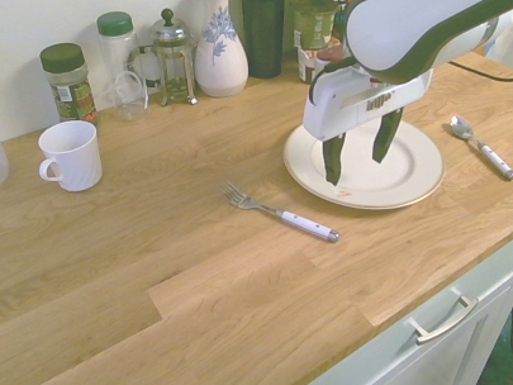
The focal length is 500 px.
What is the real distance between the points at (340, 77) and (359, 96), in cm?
4.2
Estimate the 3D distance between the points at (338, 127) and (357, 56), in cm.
16.1
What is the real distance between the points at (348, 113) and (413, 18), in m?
0.212
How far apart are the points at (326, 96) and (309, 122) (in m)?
0.044
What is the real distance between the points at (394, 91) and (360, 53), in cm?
20.2
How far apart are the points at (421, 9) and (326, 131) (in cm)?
22.5
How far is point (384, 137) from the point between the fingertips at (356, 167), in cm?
5.9
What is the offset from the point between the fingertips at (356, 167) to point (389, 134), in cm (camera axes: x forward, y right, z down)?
-1.6, 4.3, -4.7
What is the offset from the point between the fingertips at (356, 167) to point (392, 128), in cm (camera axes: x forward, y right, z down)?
-2.1, 4.6, -5.6
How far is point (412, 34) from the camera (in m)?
0.413
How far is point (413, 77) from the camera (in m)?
0.443
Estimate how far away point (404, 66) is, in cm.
43.2
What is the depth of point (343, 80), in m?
0.578
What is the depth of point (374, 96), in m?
0.622
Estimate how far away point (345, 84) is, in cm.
57.7
